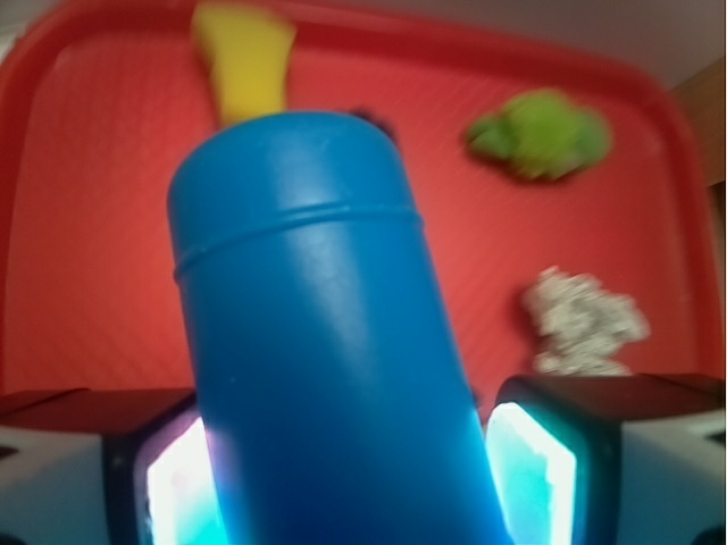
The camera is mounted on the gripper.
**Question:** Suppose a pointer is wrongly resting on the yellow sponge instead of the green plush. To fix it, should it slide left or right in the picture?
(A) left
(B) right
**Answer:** (B) right

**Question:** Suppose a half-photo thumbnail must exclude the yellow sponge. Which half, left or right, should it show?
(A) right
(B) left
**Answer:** (A) right

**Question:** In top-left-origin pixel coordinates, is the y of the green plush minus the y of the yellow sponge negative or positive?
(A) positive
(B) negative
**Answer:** (A) positive

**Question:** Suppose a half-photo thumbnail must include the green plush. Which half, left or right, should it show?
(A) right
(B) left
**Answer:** (A) right

